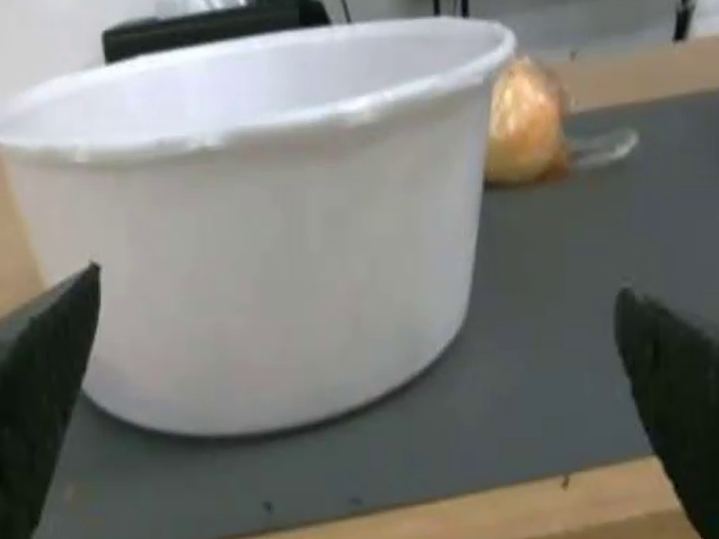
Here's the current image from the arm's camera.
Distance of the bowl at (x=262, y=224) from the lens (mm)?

That's 217 mm.

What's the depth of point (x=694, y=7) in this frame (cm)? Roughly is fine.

The depth is 247 cm.

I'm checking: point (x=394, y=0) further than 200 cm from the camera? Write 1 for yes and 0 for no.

1

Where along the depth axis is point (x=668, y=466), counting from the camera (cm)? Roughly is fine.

About 12 cm from the camera.

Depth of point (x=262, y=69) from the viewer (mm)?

406 mm or so.

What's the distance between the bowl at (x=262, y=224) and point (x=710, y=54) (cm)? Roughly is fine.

I'd say 72 cm.

